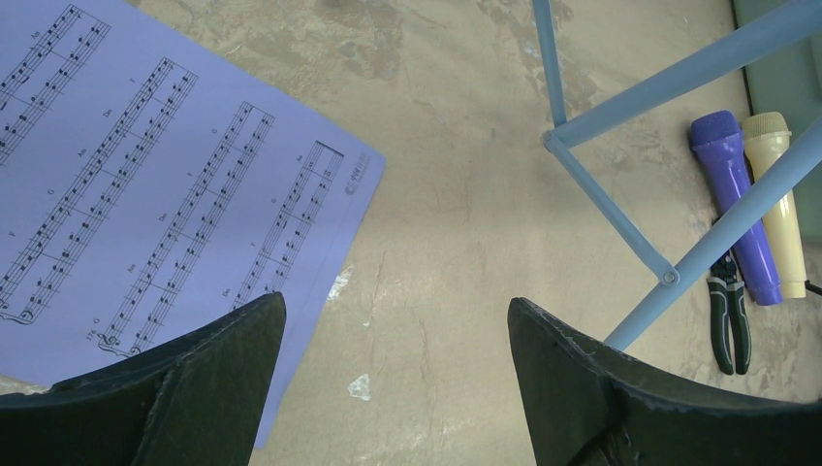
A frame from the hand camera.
Question: sideways offset the lavender sheet-music page vs gripper
In millimetres, please. Count right as positive.
Answer: -133

Question: Project the fingertip-to-lavender sheet-music page vector onto the approach axis: how long is it? In millimetres, please.
Answer: 110

